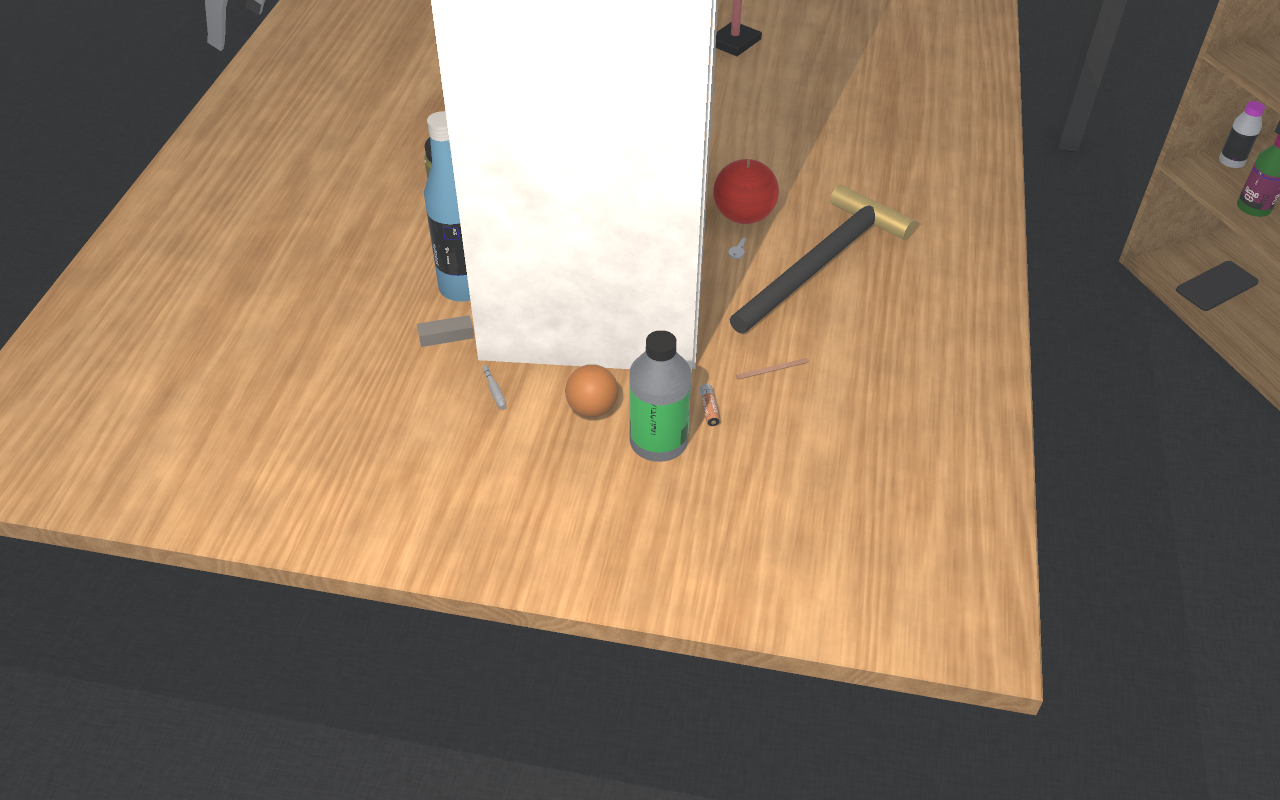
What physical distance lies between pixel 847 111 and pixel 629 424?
2.249 feet

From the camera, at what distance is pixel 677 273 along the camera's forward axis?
1.23m

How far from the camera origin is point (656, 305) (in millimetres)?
1268

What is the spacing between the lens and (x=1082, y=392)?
2.17 meters

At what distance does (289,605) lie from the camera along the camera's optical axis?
1.85 meters

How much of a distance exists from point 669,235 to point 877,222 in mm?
407

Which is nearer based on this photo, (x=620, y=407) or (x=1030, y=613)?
(x=1030, y=613)

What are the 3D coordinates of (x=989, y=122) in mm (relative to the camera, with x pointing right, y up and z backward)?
(486, 386, -1673)

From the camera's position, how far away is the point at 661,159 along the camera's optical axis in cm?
113.2

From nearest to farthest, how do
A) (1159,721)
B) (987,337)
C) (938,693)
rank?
(938,693), (987,337), (1159,721)

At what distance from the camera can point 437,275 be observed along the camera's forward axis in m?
1.41

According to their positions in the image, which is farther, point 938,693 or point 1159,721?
point 1159,721

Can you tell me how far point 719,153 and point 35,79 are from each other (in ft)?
6.61

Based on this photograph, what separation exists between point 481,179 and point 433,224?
0.19m

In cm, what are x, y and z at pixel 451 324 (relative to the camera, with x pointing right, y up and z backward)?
(-21.4, 8.6, -136.4)

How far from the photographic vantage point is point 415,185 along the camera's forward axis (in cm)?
156.8

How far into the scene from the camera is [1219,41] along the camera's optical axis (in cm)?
205.8
